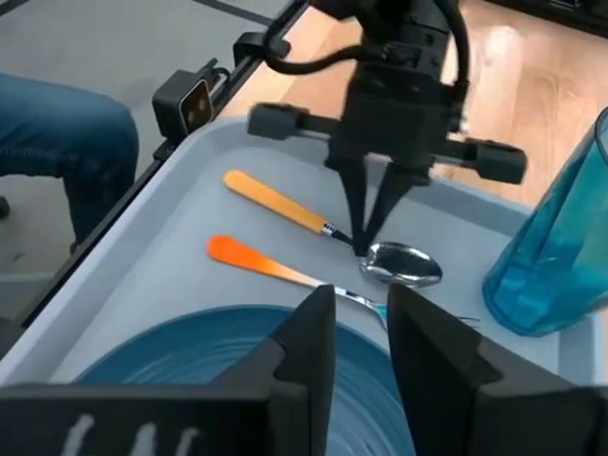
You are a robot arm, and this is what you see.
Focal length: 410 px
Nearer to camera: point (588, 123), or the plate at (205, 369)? The plate at (205, 369)
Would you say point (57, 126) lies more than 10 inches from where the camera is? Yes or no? Yes
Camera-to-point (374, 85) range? 8.7 inches
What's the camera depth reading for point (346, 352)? 10.1 inches
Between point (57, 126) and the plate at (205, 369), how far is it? 23.2 inches
